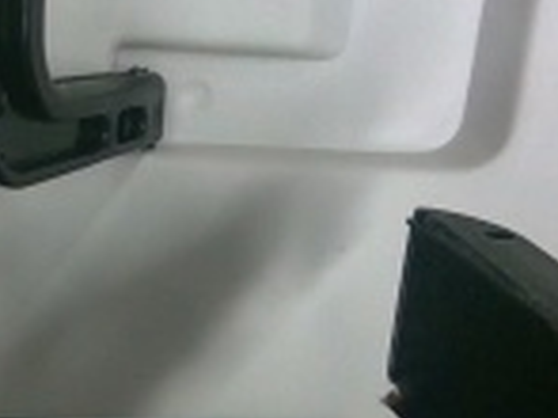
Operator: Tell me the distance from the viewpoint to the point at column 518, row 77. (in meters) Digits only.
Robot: 0.134
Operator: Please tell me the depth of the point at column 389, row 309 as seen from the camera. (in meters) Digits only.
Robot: 0.138
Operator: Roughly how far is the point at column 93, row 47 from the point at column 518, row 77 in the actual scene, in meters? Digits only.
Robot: 0.063
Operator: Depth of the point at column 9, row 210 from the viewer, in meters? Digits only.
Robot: 0.118
